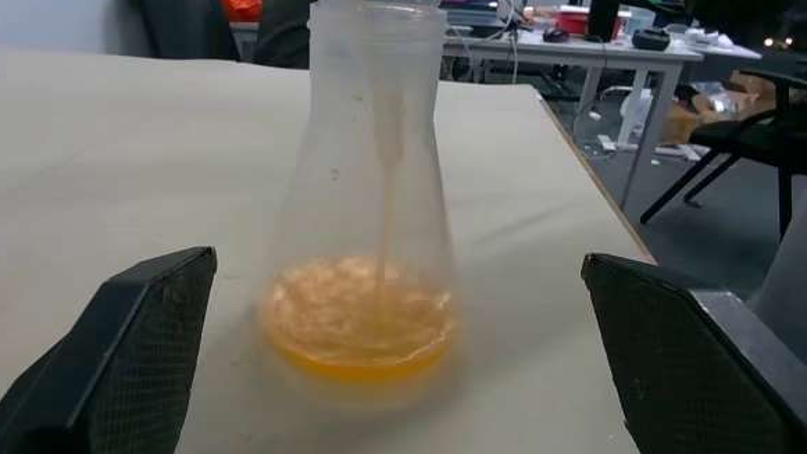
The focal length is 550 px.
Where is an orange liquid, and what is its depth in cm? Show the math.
Position in the image: (342, 331)
Endpoints: (261, 319), (456, 319)
Size in pixels = 456 − 261 = 195 px
True size ≈ 8.5 cm
Depth = focal length × true size ÷ size in pixels = 550 × 8.5 ÷ 195 = 24.0 cm
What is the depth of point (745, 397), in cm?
6.2
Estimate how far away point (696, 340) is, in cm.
6.9
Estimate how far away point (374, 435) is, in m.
0.191
